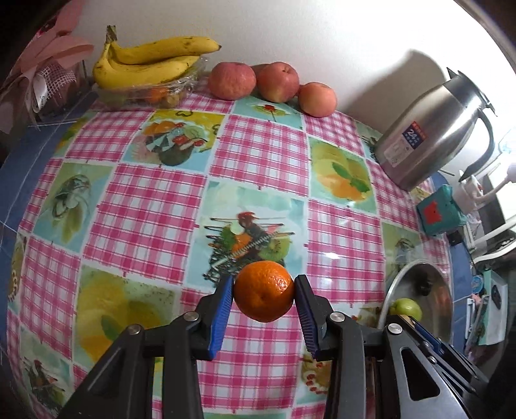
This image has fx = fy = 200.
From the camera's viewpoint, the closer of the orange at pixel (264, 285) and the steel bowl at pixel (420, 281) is the orange.
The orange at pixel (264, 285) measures 4 cm across.
